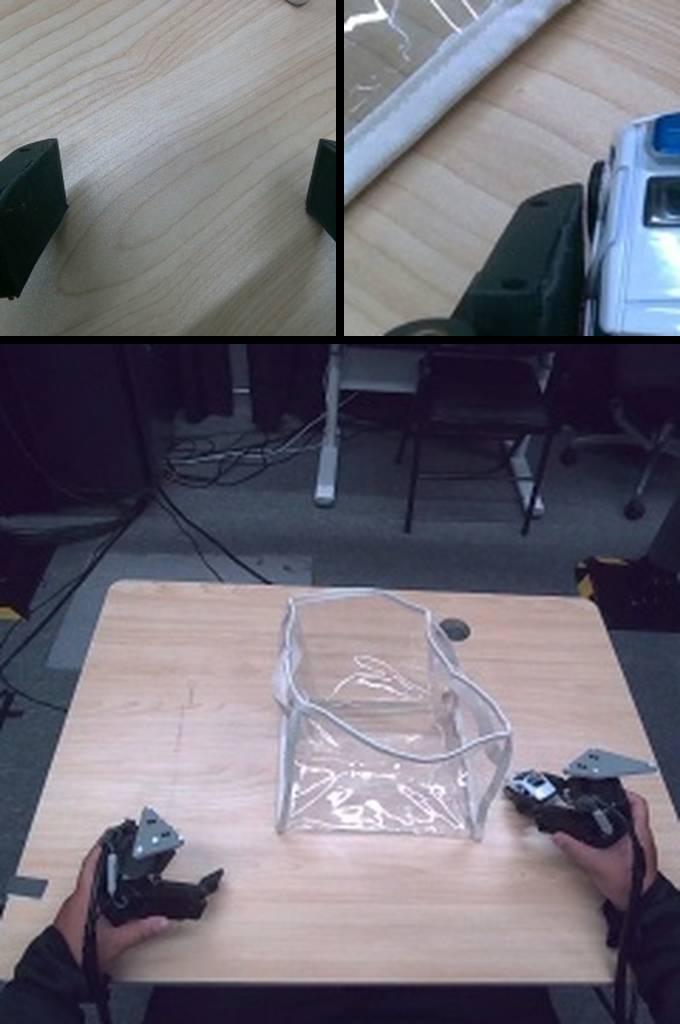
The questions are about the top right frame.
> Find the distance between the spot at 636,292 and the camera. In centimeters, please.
Approximately 7 centimeters.
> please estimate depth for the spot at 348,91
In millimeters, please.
Approximately 155 millimeters.
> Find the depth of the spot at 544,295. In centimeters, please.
Approximately 7 centimeters.
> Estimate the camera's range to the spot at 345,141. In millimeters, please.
Approximately 138 millimeters.
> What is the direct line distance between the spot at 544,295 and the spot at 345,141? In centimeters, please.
Approximately 8 centimeters.
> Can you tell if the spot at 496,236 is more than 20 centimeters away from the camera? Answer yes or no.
No.
